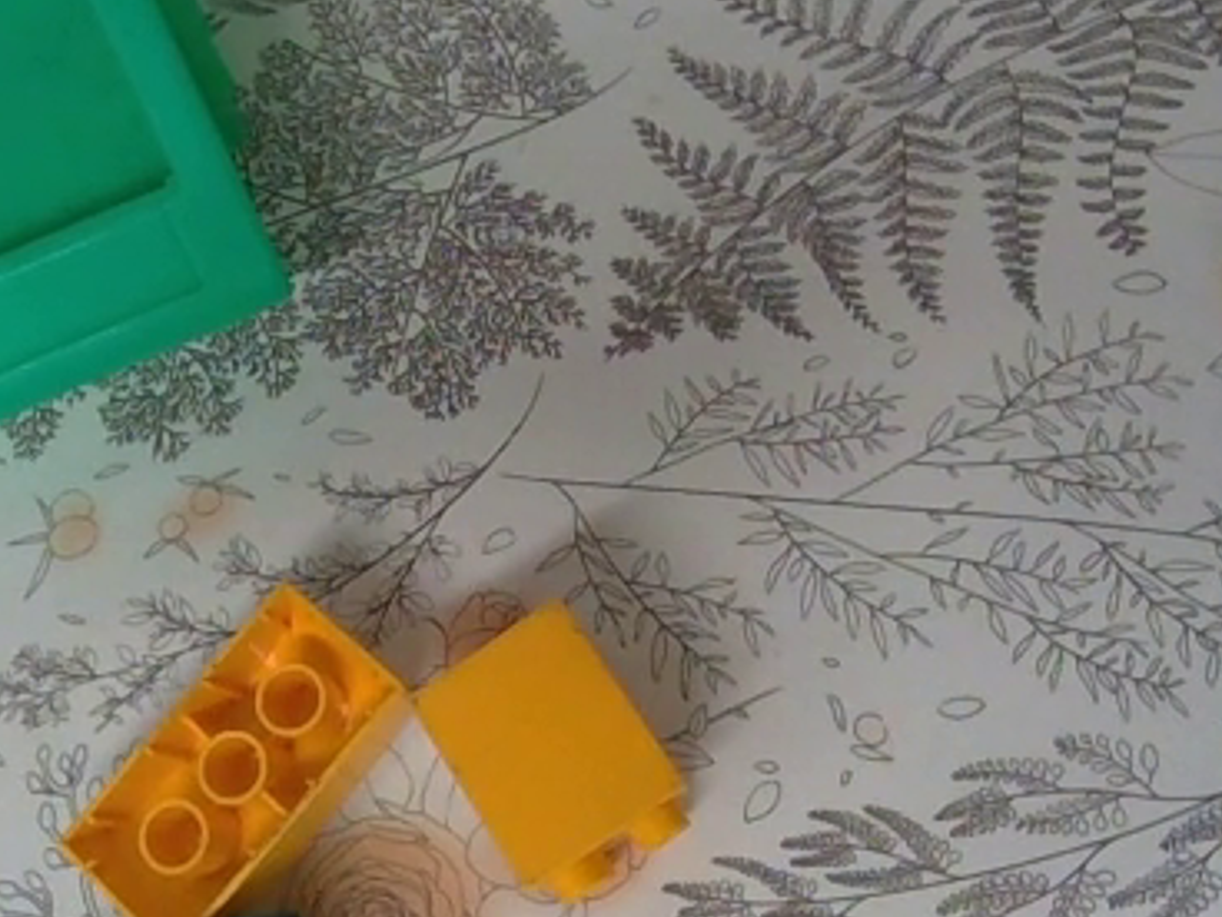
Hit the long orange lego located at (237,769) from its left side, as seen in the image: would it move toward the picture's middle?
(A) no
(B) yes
(B) yes
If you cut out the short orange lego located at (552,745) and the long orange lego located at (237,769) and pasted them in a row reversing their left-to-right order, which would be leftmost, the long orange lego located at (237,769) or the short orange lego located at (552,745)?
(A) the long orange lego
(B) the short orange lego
(B) the short orange lego
